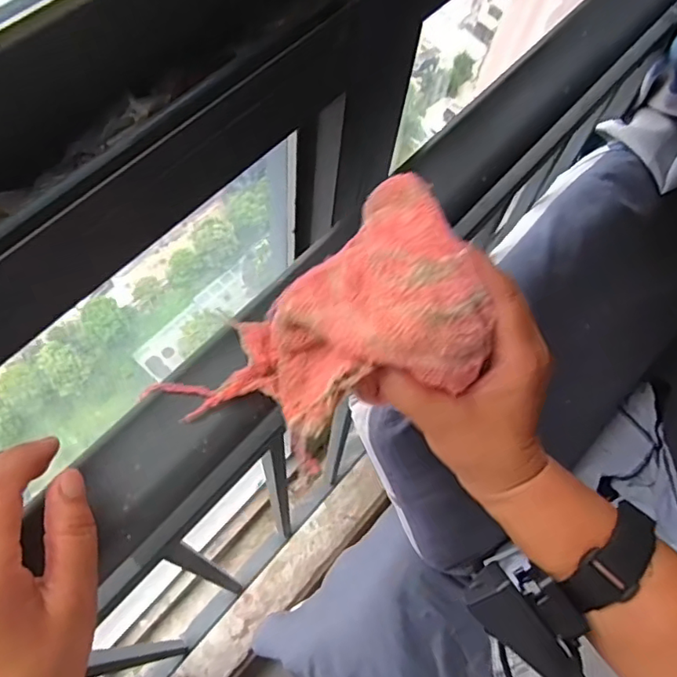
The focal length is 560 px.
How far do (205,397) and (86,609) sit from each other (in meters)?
0.12

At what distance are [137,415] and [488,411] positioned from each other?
190mm

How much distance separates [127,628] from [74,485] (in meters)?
0.90

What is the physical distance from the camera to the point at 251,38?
0.32m

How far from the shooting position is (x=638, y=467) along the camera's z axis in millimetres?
917

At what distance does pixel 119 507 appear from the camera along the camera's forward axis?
0.916 feet

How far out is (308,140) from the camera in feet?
1.38

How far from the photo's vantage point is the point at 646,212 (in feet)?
2.68

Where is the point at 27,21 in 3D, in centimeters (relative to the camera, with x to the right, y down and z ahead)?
(-12.9, -13.1, 23.5)

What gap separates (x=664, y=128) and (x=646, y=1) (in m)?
0.35

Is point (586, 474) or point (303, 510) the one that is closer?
point (586, 474)

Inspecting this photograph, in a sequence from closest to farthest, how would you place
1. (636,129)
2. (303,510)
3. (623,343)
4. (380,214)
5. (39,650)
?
(39,650)
(380,214)
(636,129)
(623,343)
(303,510)

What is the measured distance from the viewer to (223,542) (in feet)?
3.53

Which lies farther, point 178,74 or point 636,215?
point 636,215

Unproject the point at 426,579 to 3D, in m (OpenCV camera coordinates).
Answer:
(0.129, 0.356, 0.810)

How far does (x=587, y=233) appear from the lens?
0.76m

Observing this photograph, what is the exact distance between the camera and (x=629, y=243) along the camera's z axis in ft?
2.67

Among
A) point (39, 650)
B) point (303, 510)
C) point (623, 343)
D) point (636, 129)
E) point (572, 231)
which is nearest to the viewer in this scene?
point (39, 650)

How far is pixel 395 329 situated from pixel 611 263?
65.7 centimetres

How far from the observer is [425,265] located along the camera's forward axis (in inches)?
10.49

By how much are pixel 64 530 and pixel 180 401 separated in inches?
3.59

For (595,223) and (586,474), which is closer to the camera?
(595,223)

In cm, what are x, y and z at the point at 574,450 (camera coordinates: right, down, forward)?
(37.1, 17.8, 88.9)
